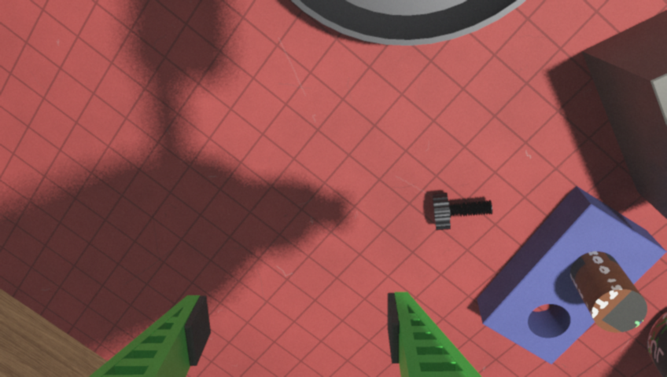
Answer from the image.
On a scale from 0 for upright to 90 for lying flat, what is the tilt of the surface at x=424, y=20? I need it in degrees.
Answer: 24
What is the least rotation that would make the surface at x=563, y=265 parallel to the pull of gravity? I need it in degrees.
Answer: 90
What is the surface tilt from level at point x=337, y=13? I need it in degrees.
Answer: 74
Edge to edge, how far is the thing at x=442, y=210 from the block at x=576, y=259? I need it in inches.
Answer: 1
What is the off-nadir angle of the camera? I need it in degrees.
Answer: 23
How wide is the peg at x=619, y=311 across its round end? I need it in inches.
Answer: 1
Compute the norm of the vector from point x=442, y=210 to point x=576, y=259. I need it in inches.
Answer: 3
